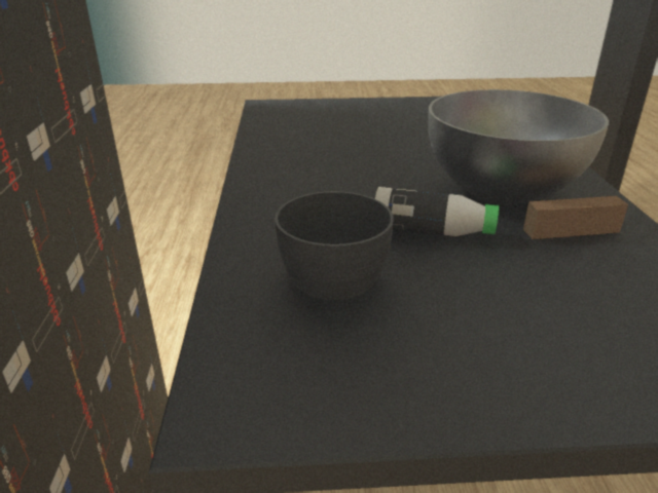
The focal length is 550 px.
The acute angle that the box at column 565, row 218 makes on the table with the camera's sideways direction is 8 deg.
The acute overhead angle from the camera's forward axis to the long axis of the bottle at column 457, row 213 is 75 deg.
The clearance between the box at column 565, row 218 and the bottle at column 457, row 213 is 0.034 m.
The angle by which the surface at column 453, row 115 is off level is 79 deg.
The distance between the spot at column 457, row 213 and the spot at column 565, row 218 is 0.119 m.
